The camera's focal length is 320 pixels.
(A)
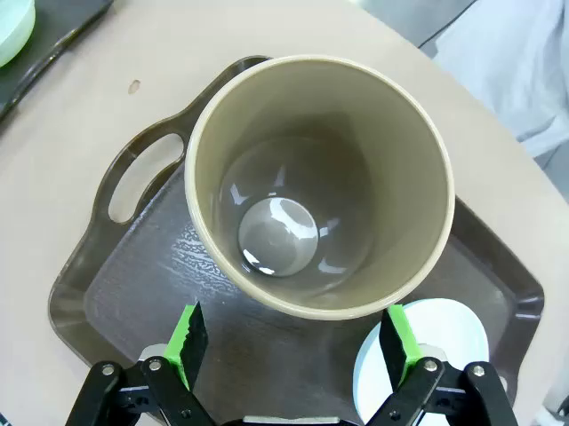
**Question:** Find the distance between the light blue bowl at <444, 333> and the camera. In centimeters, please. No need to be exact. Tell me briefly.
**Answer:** Roughly 20cm from the viewpoint.

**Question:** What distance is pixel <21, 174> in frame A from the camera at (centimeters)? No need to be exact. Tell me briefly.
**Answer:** Close to 23cm.

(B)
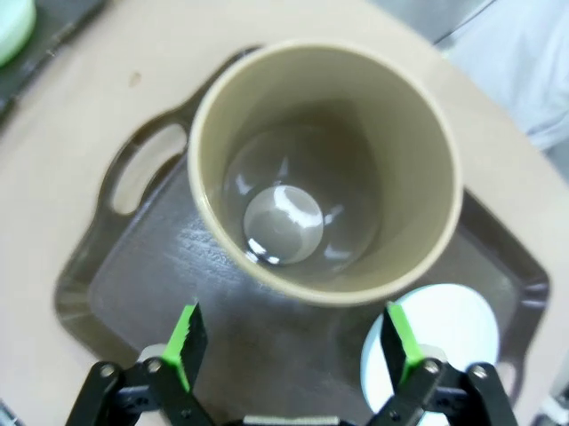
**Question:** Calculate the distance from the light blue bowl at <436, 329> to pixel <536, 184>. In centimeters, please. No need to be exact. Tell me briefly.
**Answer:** 24cm or so.

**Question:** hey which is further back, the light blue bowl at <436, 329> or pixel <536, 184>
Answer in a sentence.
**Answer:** That would be pixel <536, 184>.

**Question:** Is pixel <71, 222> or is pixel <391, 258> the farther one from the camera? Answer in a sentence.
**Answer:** Pixel <71, 222> is the more distant one.

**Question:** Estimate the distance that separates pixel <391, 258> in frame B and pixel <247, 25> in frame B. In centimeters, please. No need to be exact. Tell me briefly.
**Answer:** ~27cm

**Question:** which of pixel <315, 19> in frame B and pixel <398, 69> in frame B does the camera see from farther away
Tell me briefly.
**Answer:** Looks like pixel <315, 19> in frame B.

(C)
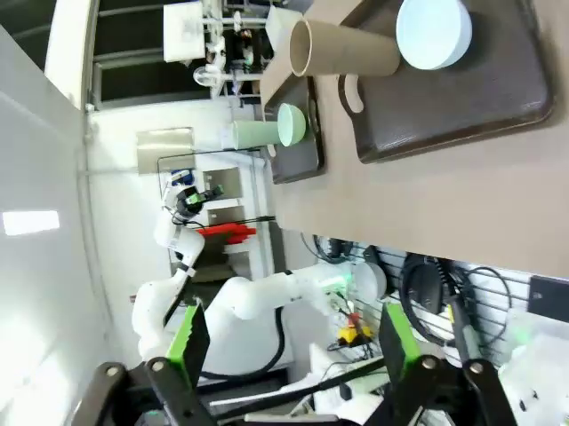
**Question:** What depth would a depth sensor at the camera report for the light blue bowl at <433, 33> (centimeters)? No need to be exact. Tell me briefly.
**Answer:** Around 31cm.

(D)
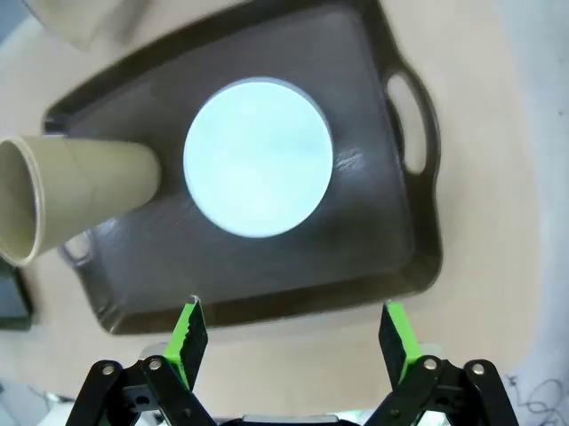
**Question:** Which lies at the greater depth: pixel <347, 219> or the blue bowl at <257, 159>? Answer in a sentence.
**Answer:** Pixel <347, 219> sits farther back.

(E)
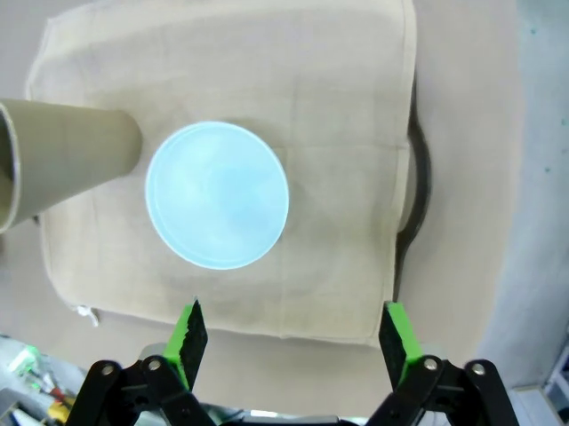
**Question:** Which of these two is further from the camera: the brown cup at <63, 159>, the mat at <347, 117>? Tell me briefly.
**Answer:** Probably the mat.

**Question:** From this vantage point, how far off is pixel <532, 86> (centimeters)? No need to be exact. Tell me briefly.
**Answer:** 95cm, roughly.

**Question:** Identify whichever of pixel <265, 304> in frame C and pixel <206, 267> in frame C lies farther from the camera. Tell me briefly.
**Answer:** Looks like pixel <206, 267> in frame C.

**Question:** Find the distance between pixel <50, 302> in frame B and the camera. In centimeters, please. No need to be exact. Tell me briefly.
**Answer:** Depth: 22cm.

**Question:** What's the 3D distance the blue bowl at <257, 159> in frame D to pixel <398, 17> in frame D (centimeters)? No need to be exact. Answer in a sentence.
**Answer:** They're about 18cm apart.

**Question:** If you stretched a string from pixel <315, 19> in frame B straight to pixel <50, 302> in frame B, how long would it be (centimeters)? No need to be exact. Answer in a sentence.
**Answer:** I get 37cm.

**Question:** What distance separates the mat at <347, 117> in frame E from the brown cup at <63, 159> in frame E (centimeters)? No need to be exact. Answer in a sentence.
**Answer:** My estimate is 22cm.

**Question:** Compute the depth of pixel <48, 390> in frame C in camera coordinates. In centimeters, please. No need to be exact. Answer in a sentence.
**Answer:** That's 196cm.

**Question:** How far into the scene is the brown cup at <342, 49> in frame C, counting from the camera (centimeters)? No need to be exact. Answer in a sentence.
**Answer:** The brown cup at <342, 49> in frame C sits about 41cm away.

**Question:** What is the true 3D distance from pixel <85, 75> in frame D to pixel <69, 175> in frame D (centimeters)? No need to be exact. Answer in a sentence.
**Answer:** I'd say 20cm.

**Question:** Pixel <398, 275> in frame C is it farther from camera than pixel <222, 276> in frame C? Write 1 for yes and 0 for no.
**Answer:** 0

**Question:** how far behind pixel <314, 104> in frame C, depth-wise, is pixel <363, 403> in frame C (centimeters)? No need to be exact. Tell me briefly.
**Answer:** 13cm more distance.

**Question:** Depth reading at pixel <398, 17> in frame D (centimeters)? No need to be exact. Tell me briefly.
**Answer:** 24cm.

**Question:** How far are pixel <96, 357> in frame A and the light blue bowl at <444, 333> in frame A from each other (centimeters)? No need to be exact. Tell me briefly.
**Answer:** About 26cm, straight-line.

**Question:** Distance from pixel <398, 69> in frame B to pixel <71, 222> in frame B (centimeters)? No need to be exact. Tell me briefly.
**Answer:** Around 27cm.

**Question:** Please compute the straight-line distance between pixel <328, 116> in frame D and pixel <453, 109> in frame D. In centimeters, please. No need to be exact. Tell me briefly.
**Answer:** Somewhere around 12cm.

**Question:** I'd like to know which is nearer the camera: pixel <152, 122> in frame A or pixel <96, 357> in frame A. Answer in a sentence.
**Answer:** Pixel <96, 357> in frame A is the nearer one.

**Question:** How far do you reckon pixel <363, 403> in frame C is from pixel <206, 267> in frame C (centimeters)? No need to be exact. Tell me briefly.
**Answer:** approx 367cm

